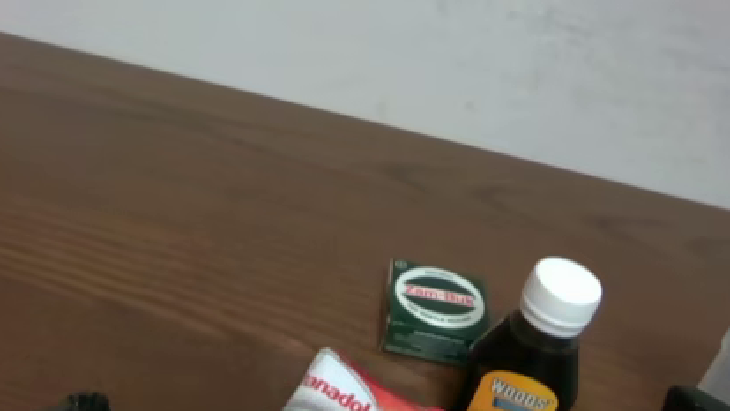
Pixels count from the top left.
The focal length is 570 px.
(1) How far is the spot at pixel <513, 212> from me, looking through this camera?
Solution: 51.2 cm.
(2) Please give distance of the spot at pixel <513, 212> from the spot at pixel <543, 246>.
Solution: 5.1 cm.
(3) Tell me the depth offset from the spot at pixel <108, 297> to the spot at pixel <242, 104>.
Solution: 26.3 cm.
